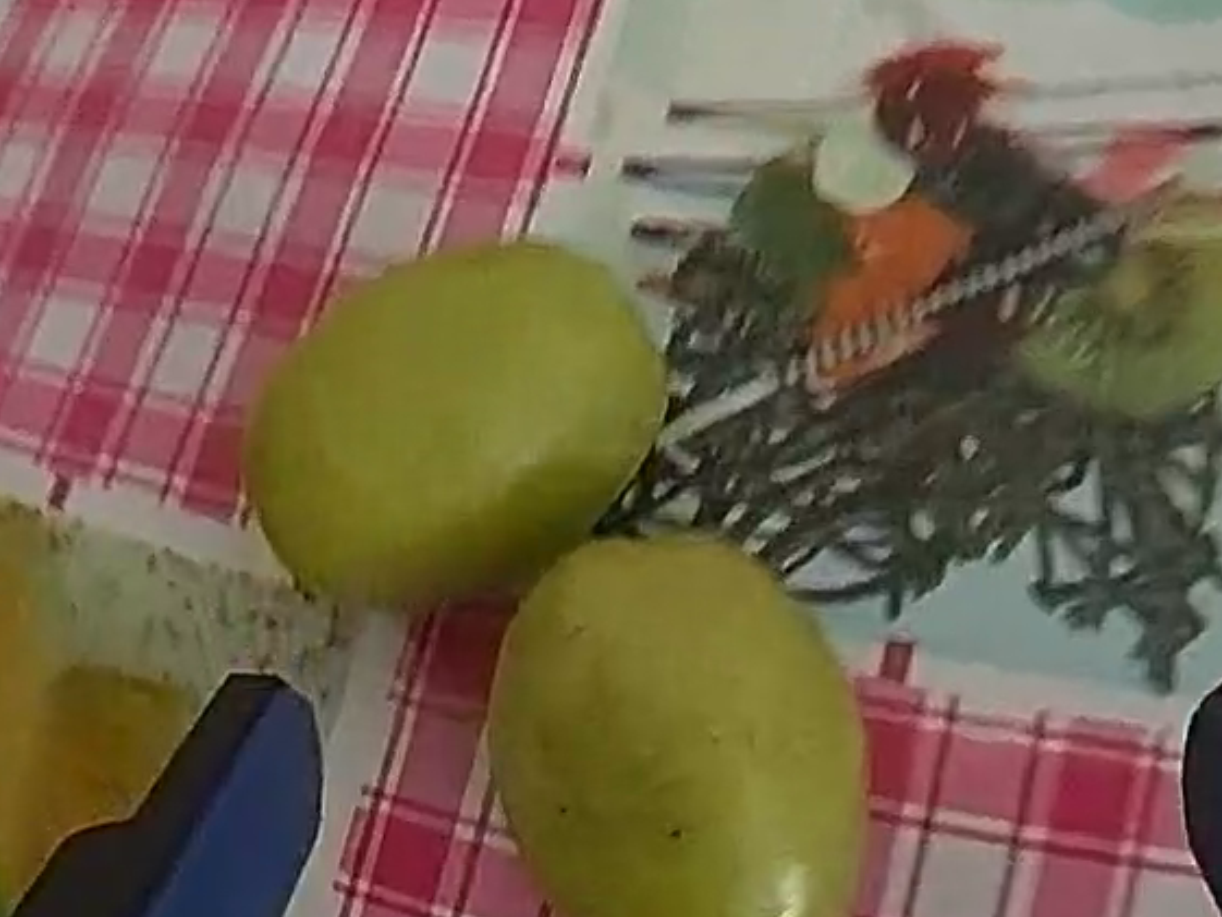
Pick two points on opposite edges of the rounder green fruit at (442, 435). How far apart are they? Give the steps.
True size ~ 5.0 cm
Opposite edges: (258, 528), (649, 332)
Apparent size = sqrt((649 - 258)**2 + (528 - 332)**2) = 437 px
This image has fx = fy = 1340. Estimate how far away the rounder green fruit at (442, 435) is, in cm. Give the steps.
Distance = focal length * true size / apparent size = 1340 * 5.0 / 437 = 15.3 cm
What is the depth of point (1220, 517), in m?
0.157
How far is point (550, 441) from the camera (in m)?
0.142
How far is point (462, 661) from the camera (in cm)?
16.4
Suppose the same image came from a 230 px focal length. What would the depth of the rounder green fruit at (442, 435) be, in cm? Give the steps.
Distance = focal length * true size / apparent size = 230 * 5.0 / 437 = 2.6 cm
